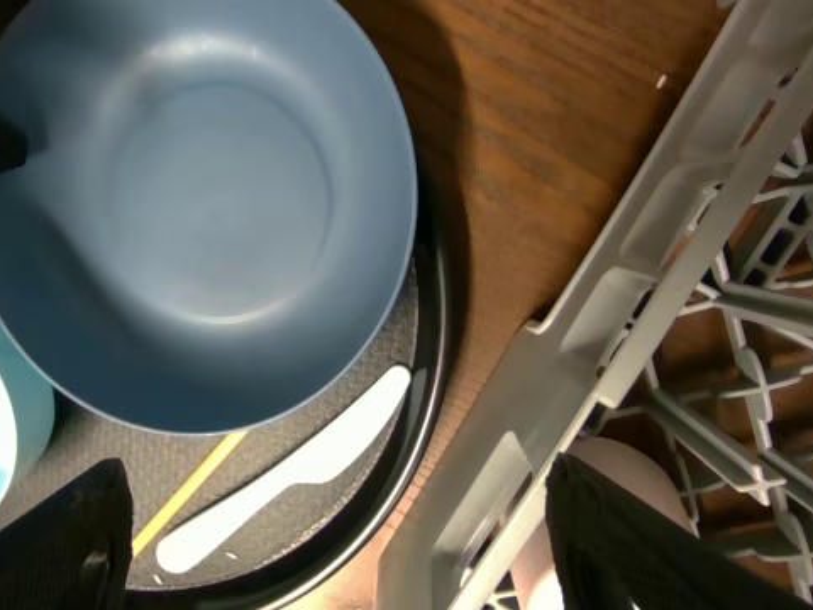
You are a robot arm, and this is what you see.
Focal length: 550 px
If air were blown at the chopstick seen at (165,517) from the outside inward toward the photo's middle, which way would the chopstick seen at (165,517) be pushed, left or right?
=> Right.
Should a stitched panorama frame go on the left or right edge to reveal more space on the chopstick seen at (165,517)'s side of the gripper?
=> Left.
